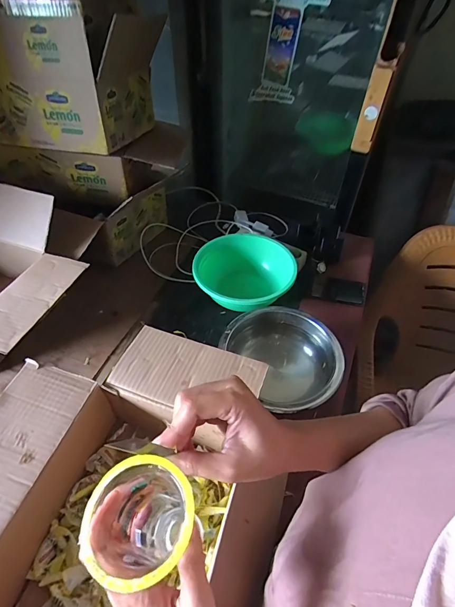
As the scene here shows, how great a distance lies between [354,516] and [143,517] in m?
0.165

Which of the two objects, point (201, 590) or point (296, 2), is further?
point (296, 2)

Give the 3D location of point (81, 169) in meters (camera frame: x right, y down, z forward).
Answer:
(-0.337, -0.307, 0.802)

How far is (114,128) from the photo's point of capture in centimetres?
72.3

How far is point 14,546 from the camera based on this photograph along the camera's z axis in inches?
19.52

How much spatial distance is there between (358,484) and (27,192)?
768 millimetres

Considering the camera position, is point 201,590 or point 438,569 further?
point 201,590

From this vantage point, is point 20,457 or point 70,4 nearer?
point 20,457

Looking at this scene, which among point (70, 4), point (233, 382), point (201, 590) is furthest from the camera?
point (70, 4)

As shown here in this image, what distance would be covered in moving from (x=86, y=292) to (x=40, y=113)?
37.4 centimetres

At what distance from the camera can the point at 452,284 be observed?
1096mm

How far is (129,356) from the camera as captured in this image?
560 mm

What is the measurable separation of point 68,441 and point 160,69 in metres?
0.984

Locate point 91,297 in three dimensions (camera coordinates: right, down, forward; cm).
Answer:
(-31.1, -1.4, 79.8)

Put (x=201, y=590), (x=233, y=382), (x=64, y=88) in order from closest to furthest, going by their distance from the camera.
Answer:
(x=201, y=590), (x=233, y=382), (x=64, y=88)

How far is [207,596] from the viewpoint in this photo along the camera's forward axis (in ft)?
0.696

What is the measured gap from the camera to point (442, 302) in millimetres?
1112

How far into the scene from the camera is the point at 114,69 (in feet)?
2.266

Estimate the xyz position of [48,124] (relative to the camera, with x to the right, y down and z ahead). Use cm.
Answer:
(-36.3, -36.4, 70.9)

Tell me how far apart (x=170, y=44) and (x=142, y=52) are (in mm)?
168

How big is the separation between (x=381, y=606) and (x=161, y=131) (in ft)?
3.155

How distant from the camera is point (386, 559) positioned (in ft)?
0.712

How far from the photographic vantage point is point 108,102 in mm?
682
